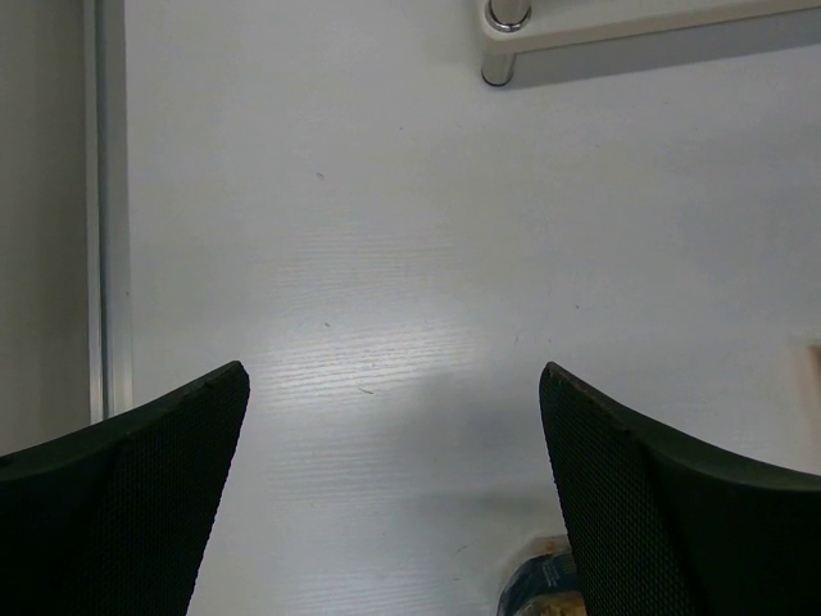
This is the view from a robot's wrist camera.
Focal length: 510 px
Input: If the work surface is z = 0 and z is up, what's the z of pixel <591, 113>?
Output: 0.0 inches
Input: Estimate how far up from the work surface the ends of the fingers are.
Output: 8.7 inches
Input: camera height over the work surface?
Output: 14.6 inches
